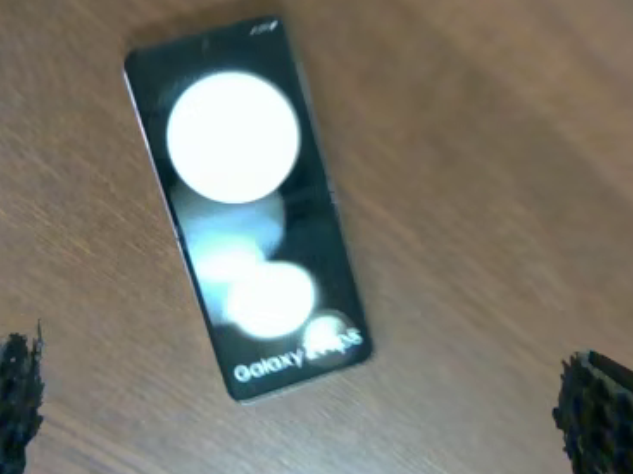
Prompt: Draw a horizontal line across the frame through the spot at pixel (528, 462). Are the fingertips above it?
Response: yes

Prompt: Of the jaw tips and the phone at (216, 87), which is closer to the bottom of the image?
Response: the jaw tips

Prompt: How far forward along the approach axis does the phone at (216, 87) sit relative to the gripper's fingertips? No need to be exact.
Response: 17 centimeters

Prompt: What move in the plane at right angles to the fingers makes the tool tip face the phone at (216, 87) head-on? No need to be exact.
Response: left: 4 centimeters; up: 0 centimeters

